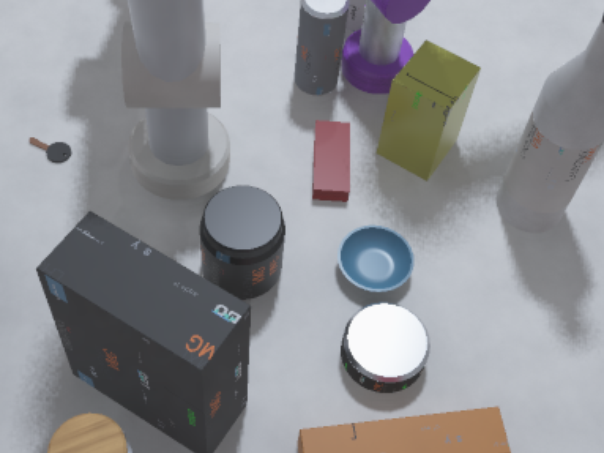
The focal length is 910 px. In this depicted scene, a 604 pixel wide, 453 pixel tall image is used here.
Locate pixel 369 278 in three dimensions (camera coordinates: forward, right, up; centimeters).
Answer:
(94.9, 7.1, -5.4)

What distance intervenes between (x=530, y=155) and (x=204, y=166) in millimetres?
341

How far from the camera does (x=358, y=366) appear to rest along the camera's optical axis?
86.3 cm

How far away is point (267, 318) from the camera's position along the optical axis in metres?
0.921

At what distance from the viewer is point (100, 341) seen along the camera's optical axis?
0.751 metres

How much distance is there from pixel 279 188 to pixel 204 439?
12.56 inches

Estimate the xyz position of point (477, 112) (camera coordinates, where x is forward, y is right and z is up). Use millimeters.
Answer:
(1087, 211, 137)

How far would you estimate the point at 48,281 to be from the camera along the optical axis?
0.711 meters

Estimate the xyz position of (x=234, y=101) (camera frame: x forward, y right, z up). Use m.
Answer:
(1.071, -0.080, 0.147)

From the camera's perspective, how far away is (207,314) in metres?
0.692

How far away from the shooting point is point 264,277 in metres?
0.898

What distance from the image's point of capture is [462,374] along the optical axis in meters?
0.901

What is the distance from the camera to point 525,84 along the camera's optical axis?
1.118m

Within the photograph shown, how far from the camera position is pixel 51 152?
3.312ft

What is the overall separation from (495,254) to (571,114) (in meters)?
0.199
